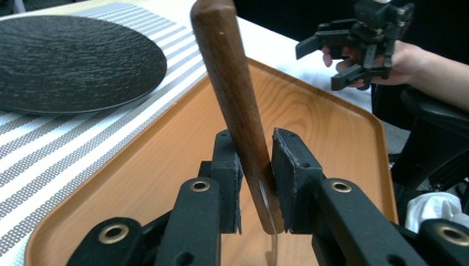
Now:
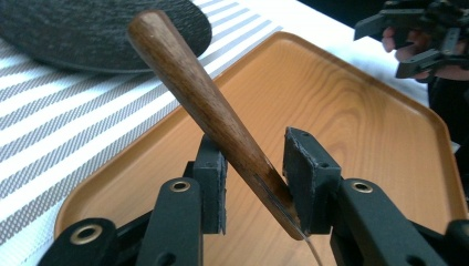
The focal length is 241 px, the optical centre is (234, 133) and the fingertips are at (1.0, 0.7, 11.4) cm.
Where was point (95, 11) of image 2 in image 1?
[58, 56]
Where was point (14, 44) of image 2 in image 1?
out of view
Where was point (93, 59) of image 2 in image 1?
[56, 102]
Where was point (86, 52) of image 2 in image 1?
[50, 96]
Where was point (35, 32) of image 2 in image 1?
[1, 83]
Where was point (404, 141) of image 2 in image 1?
[346, 144]
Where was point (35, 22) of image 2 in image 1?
[0, 74]
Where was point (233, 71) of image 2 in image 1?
[187, 99]
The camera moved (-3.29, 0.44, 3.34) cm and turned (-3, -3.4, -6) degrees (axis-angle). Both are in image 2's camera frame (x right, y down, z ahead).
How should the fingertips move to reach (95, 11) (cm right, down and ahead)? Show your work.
In image 1: (58, 56)
Lens distortion: small
Corrected for the turn = (58, 56) rotated by (3, 3.4, 6) degrees = (85, 28)
Shift in y = 28 - 11 = 17 px
Pixels from centre = 28 - 133 = -105 px
Depth = (focal length · move down - pixels from centre · move ahead) / shift = (241 · 0.44 - (-105) · 3.34) / 17 = (106.04 - (-350.7)) / 17 = 456.74 / 17 = 26.9 cm
Right of the camera ≈ -15.7 cm
Down from the camera ≈ -13.7 cm
Offset = (right, down, depth) - fingertips = (-15.7, -13.7, 26.9) - (1.0, 0.7, 11.4) = (-16.7, -14.4, 15.5) cm
Would closing now pinch that exact spot? no
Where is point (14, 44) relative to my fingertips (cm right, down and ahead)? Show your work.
In image 1: out of view, so can't triangulate
Depth by eye ≈ 18.6 cm
Right of the camera = (x - centre x) · depth / focal length = (14 - 234) · 18.6 / 241 = -17.0 cm
Down from the camera = (y - centre y) · depth / focal length = (44 - 133) · 18.6 / 241 = -6.9 cm
Offset = (right, down, depth) - fingertips = (-17.0, -6.9, 18.6) - (1.0, 0.7, 11.4) = (-18.0, -7.6, 7.2) cm
Would closing now pinch that exact spot? no
